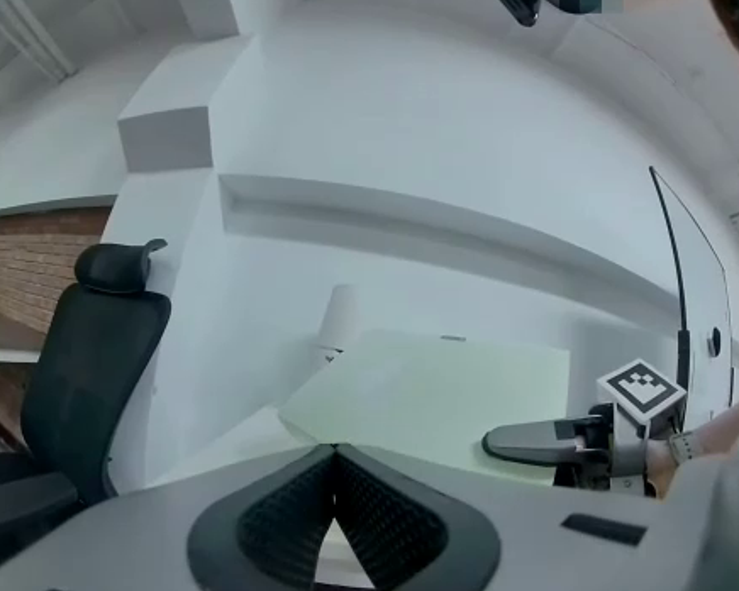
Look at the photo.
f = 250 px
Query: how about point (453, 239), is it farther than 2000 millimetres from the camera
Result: nope
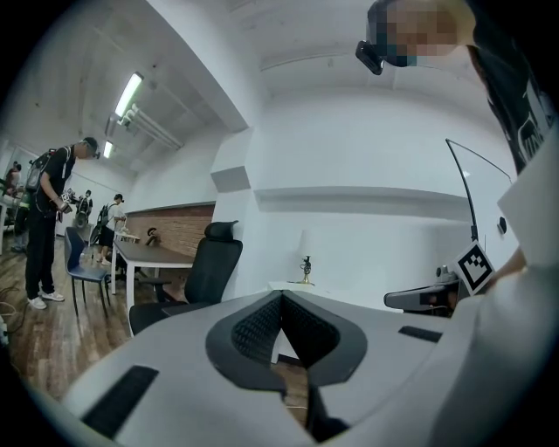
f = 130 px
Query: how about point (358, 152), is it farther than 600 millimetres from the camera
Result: yep
